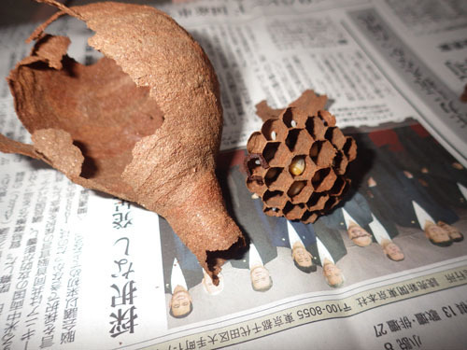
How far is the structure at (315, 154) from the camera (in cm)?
12.1
